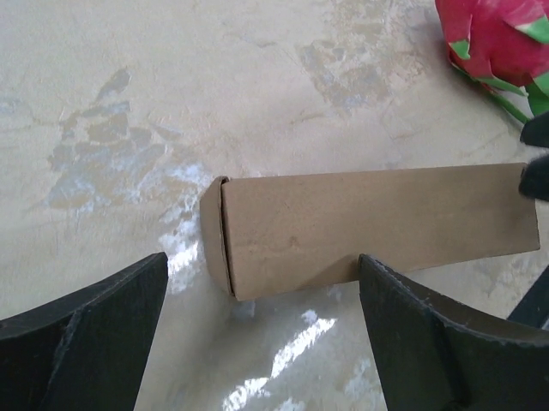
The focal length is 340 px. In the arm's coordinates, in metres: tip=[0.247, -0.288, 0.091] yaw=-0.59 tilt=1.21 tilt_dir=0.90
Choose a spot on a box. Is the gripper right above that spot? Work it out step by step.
Box: at (280, 235)
Going straight down, the gripper lands at: (261, 263)
Error right in the image ≈ 0.006 m
Error up in the image ≈ 0.011 m
Image right, in the arm's axes = (cos(yaw), sin(yaw)) = (cos(-0.59), sin(-0.59)) = (0.831, -0.556)
Image up, in the arm's axes = (-sin(yaw), cos(yaw)) = (0.556, 0.831)
Move = error right · image right + error up · image up = 0.006 · (0.831, -0.556) + 0.011 · (0.556, 0.831) = (0.011, 0.006) m
Target = tip + move = (0.247, -0.288) + (0.011, 0.006) = (0.258, -0.282) m
Distance to move = √(0.011² + 0.006²) = 0.013 m
Lined up (within 0.02 m)? 0.013 < 0.02, so yes
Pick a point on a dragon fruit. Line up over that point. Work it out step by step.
Dragon fruit: at (496, 38)
Going straight down, the gripper lands at: (261, 263)
Error right in the image ≈ 0.210 m
Error up in the image ≈ 0.214 m
Image right, in the arm's axes = (cos(yaw), sin(yaw)) = (cos(-0.59), sin(-0.59)) = (0.831, -0.556)
Image up, in the arm's axes = (-sin(yaw), cos(yaw)) = (0.556, 0.831)
Move = error right · image right + error up · image up = 0.210 · (0.831, -0.556) + 0.214 · (0.556, 0.831) = (0.293, 0.061) m
Target = tip + move = (0.247, -0.288) + (0.293, 0.061) = (0.540, -0.227) m
Distance to move = √(0.293² + 0.061²) = 0.299 m
Lined up before moving (within 0.02 m)? 0.299 ≥ 0.02, so no
